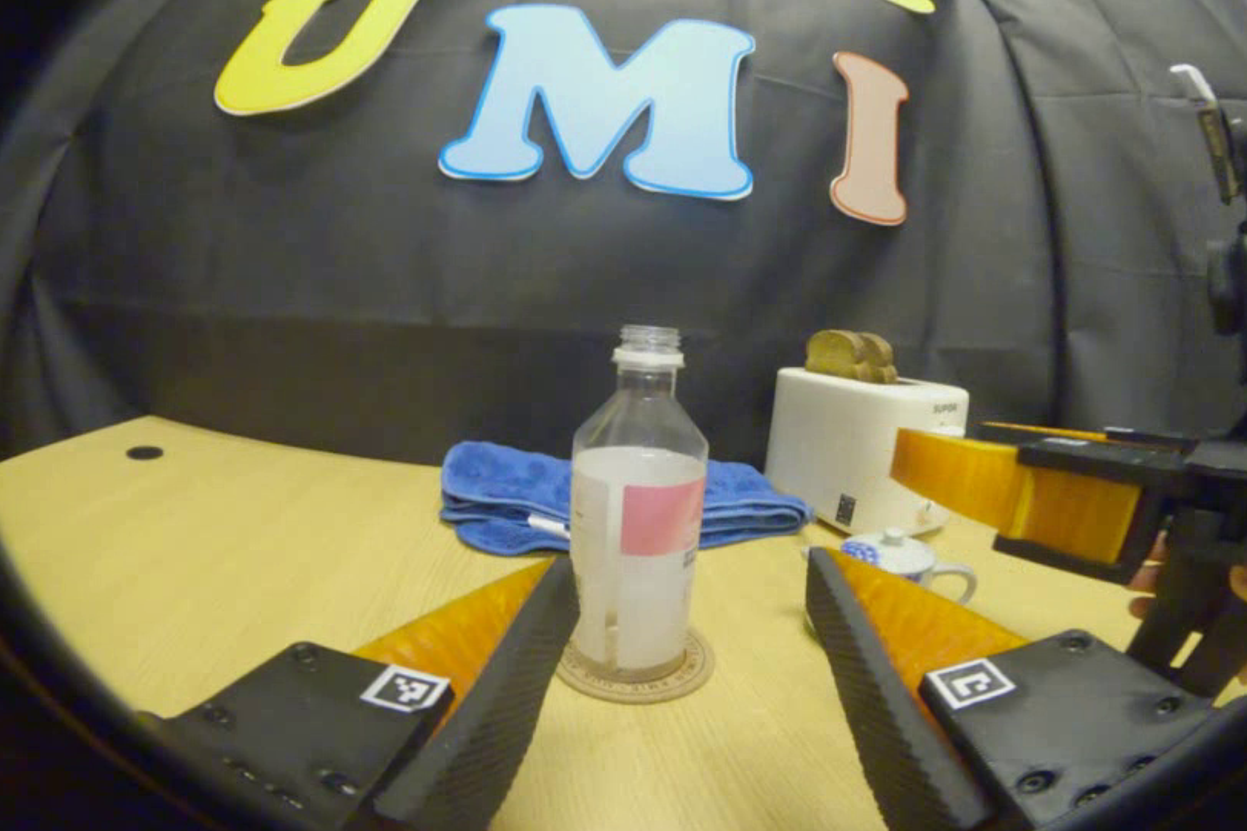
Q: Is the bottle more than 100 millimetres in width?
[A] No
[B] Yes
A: A
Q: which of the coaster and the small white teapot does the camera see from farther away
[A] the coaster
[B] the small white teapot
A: B
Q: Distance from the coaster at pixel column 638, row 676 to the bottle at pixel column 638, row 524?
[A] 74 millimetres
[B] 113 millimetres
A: B
